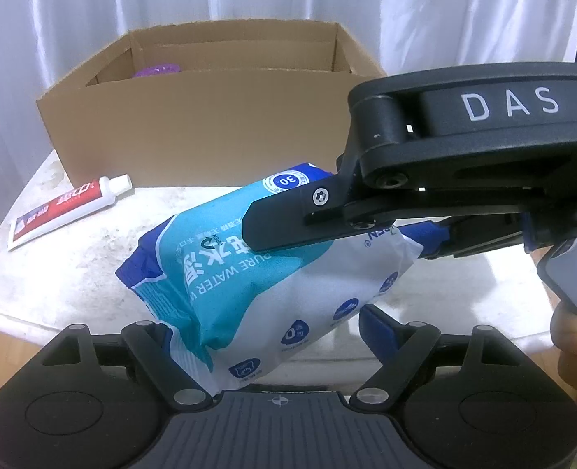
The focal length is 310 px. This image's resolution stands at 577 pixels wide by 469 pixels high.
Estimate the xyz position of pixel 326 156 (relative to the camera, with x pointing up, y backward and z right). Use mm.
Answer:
(67, -260, 33)

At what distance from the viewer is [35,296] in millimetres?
182

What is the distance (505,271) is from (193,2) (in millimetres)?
551

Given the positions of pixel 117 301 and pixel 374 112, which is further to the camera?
pixel 117 301

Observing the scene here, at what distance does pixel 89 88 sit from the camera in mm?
192

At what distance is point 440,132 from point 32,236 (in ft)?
1.04

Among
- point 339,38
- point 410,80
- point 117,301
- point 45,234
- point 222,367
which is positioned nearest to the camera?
point 410,80

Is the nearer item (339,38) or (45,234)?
(45,234)

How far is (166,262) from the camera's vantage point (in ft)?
0.35

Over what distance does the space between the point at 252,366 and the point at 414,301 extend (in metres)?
0.13

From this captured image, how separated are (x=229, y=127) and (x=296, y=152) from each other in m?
0.06

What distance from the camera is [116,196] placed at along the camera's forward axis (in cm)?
25.7

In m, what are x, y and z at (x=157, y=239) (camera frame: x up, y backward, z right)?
(-0.002, -0.109, -0.049)

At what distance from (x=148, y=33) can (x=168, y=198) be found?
0.891 feet

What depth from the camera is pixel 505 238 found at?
118 mm

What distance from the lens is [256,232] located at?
101 mm

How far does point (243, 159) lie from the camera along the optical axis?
0.26 m

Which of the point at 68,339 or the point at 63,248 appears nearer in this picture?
the point at 68,339

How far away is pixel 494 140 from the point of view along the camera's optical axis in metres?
0.05

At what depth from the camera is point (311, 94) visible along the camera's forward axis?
21.6 centimetres

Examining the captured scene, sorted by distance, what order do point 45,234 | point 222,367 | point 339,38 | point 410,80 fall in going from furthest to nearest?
point 339,38 > point 45,234 > point 222,367 > point 410,80

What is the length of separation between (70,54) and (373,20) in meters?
0.56

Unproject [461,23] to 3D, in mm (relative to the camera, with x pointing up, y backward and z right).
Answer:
(448, -463, 371)
